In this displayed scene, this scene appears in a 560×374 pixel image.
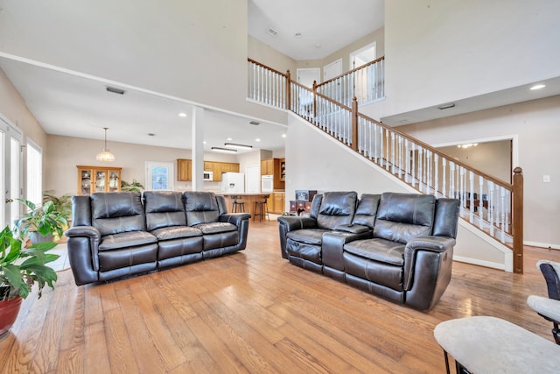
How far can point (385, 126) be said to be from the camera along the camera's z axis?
13.9 feet

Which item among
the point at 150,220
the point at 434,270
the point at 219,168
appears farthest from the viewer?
the point at 219,168

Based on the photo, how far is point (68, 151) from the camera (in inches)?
274

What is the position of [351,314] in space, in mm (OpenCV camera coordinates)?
(611, 1087, 1985)

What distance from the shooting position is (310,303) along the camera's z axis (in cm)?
216

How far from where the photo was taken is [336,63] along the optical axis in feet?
24.3

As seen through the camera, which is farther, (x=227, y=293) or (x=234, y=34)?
(x=234, y=34)

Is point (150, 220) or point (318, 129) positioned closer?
point (150, 220)

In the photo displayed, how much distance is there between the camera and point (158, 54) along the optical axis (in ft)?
13.0

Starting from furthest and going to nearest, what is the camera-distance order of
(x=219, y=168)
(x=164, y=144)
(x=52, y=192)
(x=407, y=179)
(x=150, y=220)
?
(x=219, y=168), (x=164, y=144), (x=52, y=192), (x=407, y=179), (x=150, y=220)

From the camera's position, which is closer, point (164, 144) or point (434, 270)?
point (434, 270)

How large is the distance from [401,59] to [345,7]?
6.77 feet

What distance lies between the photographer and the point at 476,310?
2.04 meters

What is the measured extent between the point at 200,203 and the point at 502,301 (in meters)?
3.95

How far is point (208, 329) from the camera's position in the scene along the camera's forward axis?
177cm

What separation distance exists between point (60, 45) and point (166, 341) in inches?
159

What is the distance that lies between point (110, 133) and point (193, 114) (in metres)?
3.78

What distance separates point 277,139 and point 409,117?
3.85 m

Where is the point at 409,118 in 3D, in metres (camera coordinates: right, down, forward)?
(2.92, -1.54, 5.21)

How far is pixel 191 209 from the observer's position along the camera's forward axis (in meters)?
3.83

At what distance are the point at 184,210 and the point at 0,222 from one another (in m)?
2.54

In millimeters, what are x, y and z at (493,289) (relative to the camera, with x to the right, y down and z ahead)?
(2265, 1088, 2463)

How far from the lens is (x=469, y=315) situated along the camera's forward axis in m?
1.96
